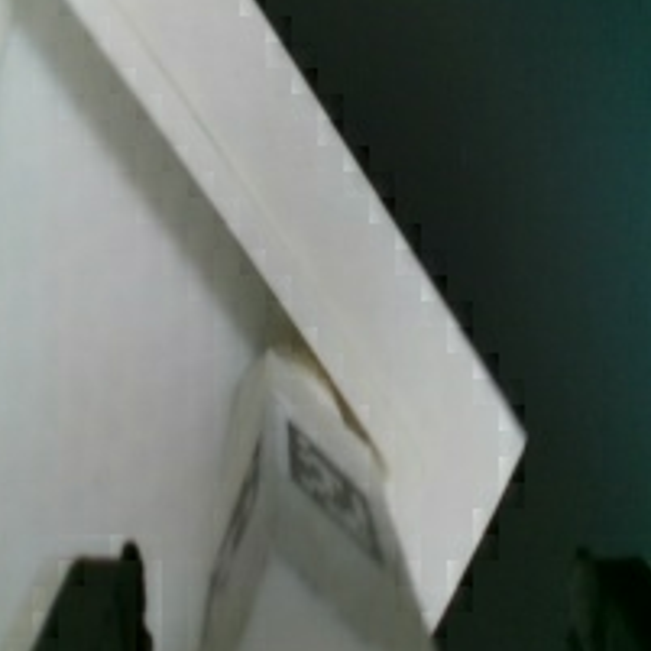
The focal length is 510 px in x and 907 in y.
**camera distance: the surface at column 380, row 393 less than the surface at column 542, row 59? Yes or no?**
Yes.

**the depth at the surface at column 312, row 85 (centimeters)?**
14.7

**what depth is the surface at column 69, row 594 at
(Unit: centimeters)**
7.5

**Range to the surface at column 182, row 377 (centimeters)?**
14.7

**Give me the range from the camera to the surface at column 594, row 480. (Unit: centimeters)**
17.0

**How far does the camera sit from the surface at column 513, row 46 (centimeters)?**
15.2

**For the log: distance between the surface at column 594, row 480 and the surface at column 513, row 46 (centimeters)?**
8.4

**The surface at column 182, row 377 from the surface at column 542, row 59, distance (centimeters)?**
11.9

